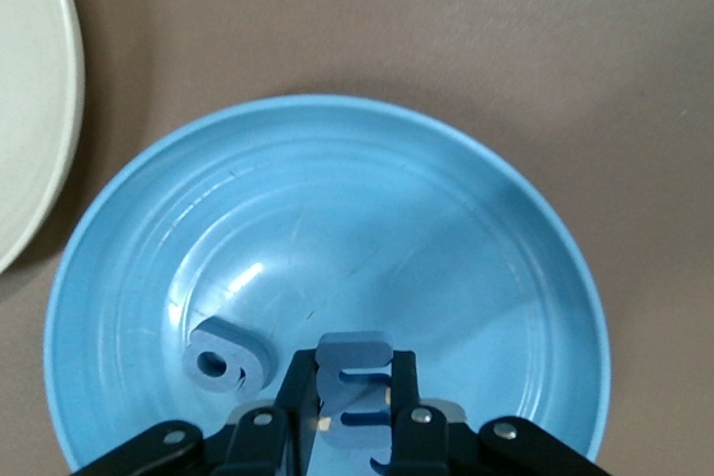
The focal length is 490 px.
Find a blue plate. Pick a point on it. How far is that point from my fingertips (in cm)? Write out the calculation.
Where the fingertips would meet: pixel (353, 377), depth ≈ 16.4 cm
Blue plate: pixel (297, 218), depth ≈ 18.5 cm
Forward = object depth - fingertip depth = 18.5 - 16.4 = 2.1 cm
Right of the fingertips ≈ -2.2 cm
Down from the fingertips ≈ -5.2 cm
Straight-line distance = sqrt(forward^2 + right^2 + down^2) = sqrt(2.1^2 + (-2.2)^2 + (-5.2)^2) = 6.0 cm
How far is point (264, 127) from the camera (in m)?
0.167
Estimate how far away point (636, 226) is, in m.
0.185
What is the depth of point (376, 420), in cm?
14.6
